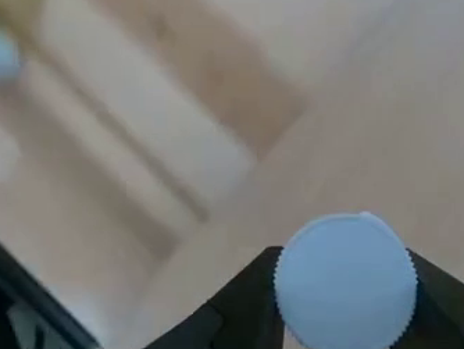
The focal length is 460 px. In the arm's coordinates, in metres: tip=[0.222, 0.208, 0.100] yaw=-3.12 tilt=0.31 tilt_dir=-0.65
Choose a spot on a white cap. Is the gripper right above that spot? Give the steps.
White cap: pixel (345, 282)
Spot straight below the gripper: (331, 266)
Error right in the picture ≈ 0.006 m
Error up in the picture ≈ 0.007 m, after correcting for the viewing angle (in raw pixels, the point is below the landing spot)
Picture right, in the arm's axes = (cos(yaw), sin(yaw)) = (cos(-3.12), sin(-3.12)) = (-1.000, -0.022)
Picture up, in the arm's axes = (-sin(yaw), cos(yaw)) = (0.022, -1.000)
Move = error right × picture right + error up × picture up = 0.006 × (-1.000, -0.022) + 0.007 × (0.022, -1.000) = (-0.006, -0.007) m
Target = tip + move = (0.222, 0.208) + (-0.006, -0.007) = (0.216, 0.201) m
Distance to move = √((-0.006)² + (-0.007)²) = 0.009 m
Lined up (within 0.02 m)? 0.009 < 0.02, so yes
